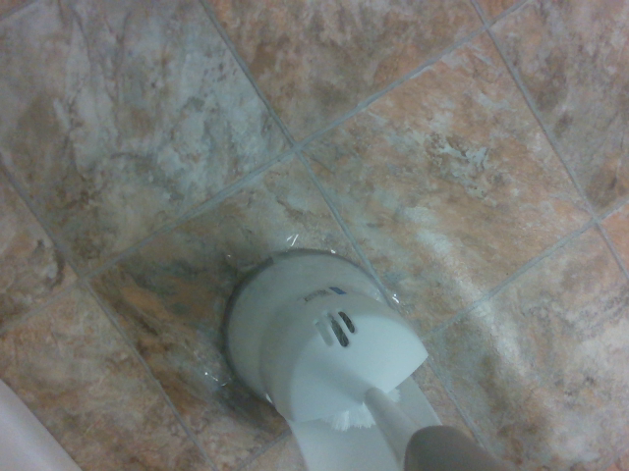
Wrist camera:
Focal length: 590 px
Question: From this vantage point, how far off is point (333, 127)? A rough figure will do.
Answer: 491 millimeters.

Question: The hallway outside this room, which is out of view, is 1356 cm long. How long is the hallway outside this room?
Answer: The hallway is 1356 cm long.

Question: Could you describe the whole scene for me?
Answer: The view looks down on a floor of large tiles mottled in brown, tan and grey, with pale lines between them. A white plastic item with a round base, small dark slots and a handle stands near the bottom, with some clear, shiny material around its base. A pale edge of something else shows in the lower left corner.

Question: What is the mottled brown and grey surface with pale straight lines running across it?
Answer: A tiled floor

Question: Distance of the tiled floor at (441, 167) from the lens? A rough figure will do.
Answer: Roughly 510 millimeters from the viewpoint.

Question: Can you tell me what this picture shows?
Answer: A white object with a rounded base and a handle with a grey end sits on a stone-patterned tiled floor, seen from above.

